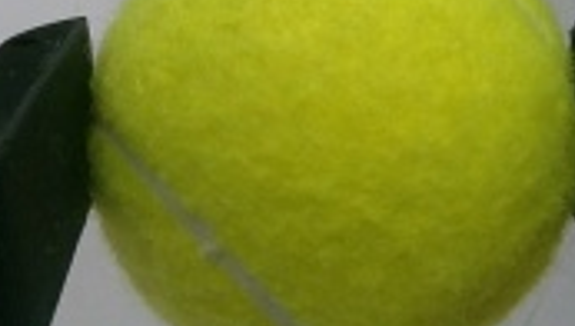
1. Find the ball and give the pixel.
[337, 124]
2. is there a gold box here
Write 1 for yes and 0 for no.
0
